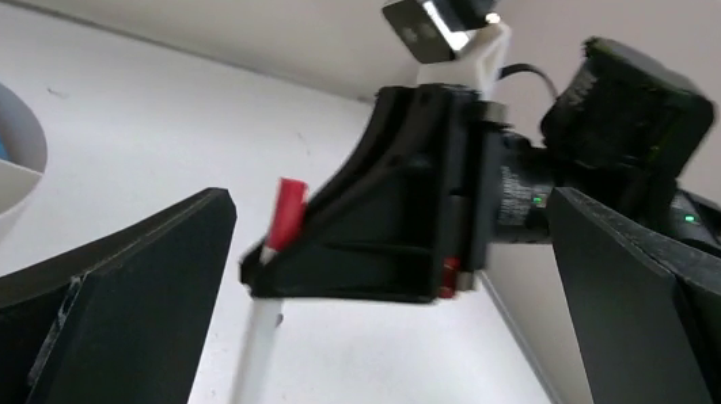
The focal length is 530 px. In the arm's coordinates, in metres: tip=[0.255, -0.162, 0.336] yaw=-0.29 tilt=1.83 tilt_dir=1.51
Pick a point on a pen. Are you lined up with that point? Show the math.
Pen: pixel (253, 364)
Spot straight below the gripper: below the picture
Error right in the picture ≈ 0.023 m
Error up in the picture ≈ 0.021 m
Picture right, in the arm's axes = (cos(yaw), sin(yaw)) = (cos(-0.29), sin(-0.29)) = (0.958, -0.286)
Picture up, in the arm's axes = (-sin(yaw), cos(yaw)) = (0.286, 0.958)
Move = error right × picture right + error up × picture up = 0.023 × (0.958, -0.286) + 0.021 × (0.286, 0.958) = (0.028, 0.014) m
New position = tip + move = (0.255, -0.162) + (0.028, 0.014) = (0.283, -0.148) m
Length of the move = √(0.028² + 0.014²) = 0.031 m
Lined up (within 0.02 m)? 0.031 ≥ 0.02, so no
